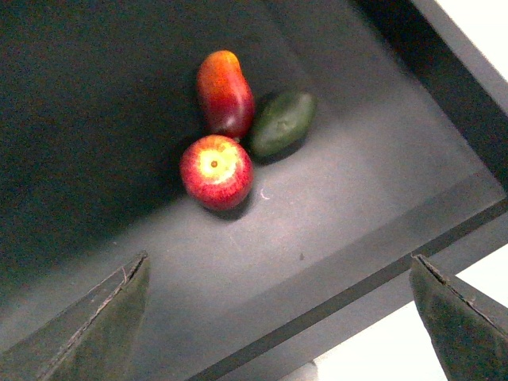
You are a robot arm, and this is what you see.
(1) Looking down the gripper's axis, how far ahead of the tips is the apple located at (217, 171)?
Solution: Approximately 20 centimeters.
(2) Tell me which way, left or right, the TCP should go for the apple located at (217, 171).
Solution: Left for the apple located at (217, 171).
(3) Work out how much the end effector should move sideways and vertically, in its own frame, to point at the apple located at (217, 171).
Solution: It's 4 centimeters left and 6 centimeters down in the gripper's frame.
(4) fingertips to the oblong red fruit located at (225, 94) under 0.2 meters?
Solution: no
